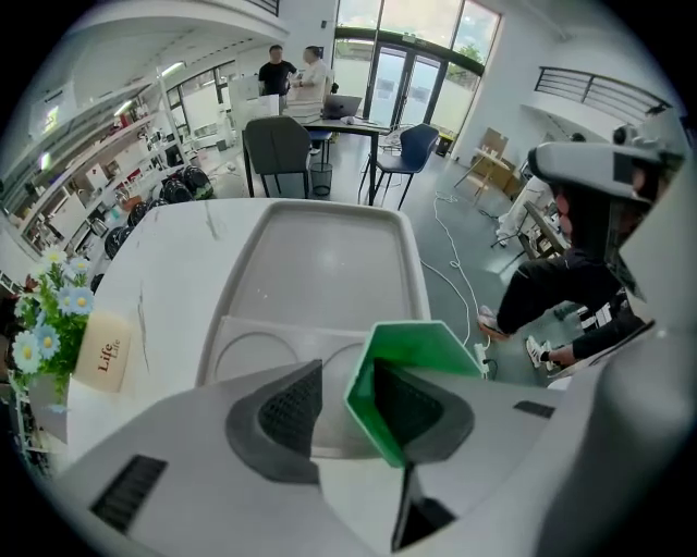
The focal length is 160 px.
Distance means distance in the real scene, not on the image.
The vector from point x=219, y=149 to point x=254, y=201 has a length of 542.4cm.
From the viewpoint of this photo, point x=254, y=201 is 28.3cm away.
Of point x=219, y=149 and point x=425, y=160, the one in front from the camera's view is point x=425, y=160.
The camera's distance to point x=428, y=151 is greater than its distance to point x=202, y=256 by 87.1cm.
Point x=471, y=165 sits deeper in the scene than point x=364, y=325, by 309.8cm.
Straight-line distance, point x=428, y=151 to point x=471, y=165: 395.7cm.
